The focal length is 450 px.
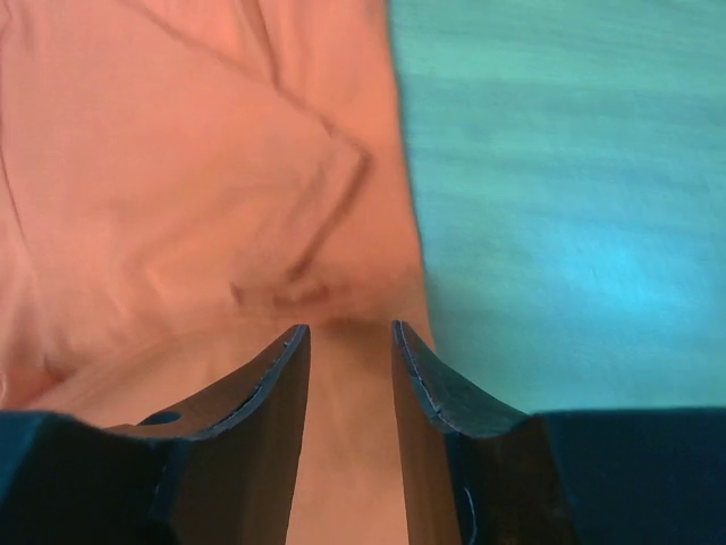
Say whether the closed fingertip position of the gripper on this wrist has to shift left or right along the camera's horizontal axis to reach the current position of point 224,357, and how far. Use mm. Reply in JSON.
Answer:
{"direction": "left", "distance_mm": 57}

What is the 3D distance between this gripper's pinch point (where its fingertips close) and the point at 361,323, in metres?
0.037

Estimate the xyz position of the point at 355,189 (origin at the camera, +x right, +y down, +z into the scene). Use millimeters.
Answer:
(-4, -35, 181)

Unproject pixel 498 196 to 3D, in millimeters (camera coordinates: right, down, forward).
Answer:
(53, -31, 177)

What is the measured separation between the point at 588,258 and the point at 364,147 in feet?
0.318

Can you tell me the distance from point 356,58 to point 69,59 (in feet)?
0.431

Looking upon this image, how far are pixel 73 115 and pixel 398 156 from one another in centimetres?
15.2

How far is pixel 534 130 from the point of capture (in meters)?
0.172

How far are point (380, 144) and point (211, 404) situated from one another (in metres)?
0.130

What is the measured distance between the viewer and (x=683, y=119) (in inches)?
6.29

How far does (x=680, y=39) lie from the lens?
0.159 metres

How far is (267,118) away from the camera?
0.611 ft

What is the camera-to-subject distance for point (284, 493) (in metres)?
0.101

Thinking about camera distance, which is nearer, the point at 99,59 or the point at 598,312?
the point at 598,312

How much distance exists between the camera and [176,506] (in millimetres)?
53

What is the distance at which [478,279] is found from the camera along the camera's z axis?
18.0 cm

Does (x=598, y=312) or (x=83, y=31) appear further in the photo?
(x=83, y=31)

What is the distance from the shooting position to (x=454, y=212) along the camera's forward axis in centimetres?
18.1

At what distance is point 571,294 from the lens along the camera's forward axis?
0.172 meters

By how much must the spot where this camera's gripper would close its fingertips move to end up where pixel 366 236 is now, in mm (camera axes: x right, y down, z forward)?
(6, -35, 33)

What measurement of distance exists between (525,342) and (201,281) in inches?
5.45

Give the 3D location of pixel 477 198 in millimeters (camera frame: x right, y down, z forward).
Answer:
(45, -31, 179)

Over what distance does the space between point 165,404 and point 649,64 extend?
0.239 m

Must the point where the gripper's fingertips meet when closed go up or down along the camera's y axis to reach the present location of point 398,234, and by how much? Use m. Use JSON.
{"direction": "up", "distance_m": 0.036}
